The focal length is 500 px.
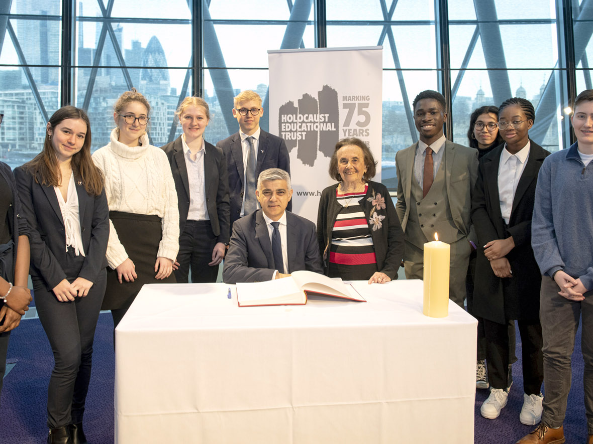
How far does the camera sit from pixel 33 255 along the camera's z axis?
6.15ft

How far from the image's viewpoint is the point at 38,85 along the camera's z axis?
210 inches

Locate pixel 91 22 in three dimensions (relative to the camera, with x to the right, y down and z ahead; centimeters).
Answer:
(-227, -221, 545)

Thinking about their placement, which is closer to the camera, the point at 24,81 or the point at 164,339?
the point at 164,339

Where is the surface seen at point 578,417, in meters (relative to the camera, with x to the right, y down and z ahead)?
(1.36, 0.94, 2.43)

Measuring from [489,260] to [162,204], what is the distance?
1.59 m

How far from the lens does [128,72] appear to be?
5530 millimetres

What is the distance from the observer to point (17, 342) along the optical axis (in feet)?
11.6

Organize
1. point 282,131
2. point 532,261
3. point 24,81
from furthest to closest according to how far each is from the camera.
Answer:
point 24,81
point 282,131
point 532,261

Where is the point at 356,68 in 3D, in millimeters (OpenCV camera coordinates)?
(436, -1115, 3627)

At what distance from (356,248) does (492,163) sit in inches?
31.0

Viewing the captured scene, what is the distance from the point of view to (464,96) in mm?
5783

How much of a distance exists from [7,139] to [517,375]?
537 cm

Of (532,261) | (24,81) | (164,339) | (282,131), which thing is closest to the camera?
(164,339)

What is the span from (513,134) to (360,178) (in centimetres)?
74

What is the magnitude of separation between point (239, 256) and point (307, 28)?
4281mm

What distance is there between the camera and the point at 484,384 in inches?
108

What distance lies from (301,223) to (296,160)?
1.45 meters

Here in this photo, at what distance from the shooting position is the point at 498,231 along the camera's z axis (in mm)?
2393

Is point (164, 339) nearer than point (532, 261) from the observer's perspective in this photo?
Yes

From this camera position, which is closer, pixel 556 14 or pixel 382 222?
pixel 382 222

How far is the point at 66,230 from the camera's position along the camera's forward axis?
6.35ft

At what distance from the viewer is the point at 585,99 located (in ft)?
6.53
